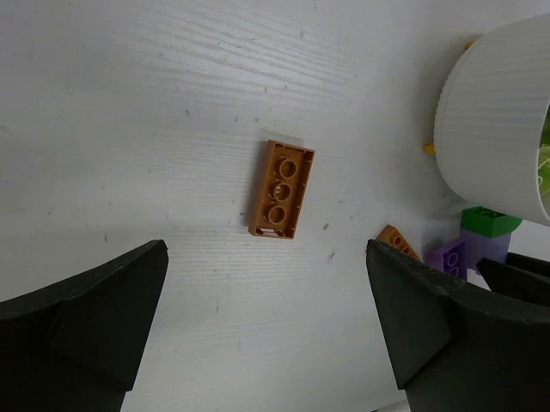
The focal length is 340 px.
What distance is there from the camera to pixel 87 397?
0.296ft

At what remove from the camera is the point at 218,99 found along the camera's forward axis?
203 millimetres

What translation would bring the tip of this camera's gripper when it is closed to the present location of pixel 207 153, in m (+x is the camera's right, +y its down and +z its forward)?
(-0.038, -0.052, 0.059)

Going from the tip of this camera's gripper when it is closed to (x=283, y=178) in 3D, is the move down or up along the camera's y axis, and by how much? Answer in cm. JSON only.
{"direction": "up", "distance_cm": 3.8}

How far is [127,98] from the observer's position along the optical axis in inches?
7.17

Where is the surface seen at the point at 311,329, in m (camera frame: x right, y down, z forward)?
(0.029, 0.101, 0.285)

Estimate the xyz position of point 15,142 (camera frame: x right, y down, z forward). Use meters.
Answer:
(-0.131, -0.034, 0.167)

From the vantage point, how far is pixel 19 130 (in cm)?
16.6

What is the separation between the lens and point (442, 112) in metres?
0.251

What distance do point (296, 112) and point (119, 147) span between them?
11.3cm

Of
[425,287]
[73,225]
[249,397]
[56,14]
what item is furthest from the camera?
[249,397]

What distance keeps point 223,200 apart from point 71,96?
0.101m

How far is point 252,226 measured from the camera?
8.94 inches

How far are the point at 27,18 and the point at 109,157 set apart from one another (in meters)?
0.071

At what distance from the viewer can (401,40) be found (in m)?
0.246

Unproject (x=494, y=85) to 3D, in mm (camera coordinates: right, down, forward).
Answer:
(139, -81, 213)

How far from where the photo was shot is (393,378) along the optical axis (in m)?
0.354

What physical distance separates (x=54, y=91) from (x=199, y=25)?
3.31 inches

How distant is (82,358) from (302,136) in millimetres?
184

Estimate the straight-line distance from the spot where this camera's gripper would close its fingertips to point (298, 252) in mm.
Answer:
112

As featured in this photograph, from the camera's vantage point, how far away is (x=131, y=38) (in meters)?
0.176

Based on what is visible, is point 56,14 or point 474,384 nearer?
point 474,384

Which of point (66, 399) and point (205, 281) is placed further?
point (205, 281)

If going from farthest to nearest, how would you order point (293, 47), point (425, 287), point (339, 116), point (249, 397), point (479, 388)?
point (249, 397) → point (339, 116) → point (293, 47) → point (425, 287) → point (479, 388)

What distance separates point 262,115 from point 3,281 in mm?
175

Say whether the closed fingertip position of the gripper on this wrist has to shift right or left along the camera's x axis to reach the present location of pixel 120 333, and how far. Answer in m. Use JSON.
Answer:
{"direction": "left", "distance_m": 0.045}
